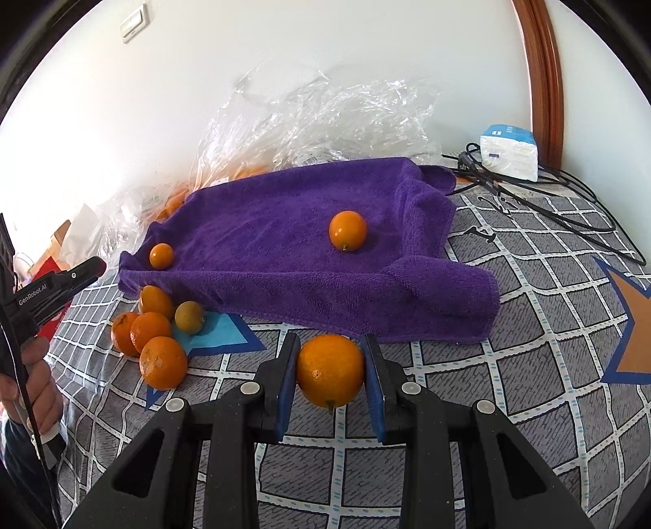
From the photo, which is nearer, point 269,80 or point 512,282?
point 512,282

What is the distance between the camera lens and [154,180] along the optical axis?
0.480 m

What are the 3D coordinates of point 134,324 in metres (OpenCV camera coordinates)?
(-0.161, 0.039, 0.157)

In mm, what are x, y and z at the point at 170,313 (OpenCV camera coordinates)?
(-147, 33, 194)

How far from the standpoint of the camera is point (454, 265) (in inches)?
4.83

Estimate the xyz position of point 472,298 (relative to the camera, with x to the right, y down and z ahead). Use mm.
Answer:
(73, 11, 114)

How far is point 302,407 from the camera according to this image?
0.407 ft

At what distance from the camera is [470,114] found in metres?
0.341

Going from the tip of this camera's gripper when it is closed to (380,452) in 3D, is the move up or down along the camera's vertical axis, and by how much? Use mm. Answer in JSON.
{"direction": "down", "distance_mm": 49}

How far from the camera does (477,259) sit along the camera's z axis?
0.168m

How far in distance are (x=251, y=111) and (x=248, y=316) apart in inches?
14.15

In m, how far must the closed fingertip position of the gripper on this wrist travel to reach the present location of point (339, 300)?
0.027

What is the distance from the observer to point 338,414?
0.118m

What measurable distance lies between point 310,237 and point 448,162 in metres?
0.258

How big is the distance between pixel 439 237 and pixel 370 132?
0.250m

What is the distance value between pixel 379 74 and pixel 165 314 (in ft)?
1.538

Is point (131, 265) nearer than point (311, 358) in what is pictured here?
No

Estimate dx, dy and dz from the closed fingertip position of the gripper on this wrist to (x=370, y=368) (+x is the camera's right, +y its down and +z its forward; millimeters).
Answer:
(14, -2, -39)

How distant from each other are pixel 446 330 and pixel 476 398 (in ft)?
0.141

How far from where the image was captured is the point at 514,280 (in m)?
0.138

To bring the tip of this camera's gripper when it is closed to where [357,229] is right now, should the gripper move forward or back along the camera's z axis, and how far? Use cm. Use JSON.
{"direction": "forward", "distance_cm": 6.5}

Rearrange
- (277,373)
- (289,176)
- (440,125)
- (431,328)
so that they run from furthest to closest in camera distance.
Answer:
(440,125), (289,176), (431,328), (277,373)

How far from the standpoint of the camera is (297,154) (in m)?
0.335

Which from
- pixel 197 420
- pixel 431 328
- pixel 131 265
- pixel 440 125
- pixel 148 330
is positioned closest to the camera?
pixel 197 420

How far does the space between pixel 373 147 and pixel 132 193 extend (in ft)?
1.550

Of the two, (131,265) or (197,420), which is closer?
(197,420)

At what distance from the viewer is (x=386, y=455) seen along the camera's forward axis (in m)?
0.097
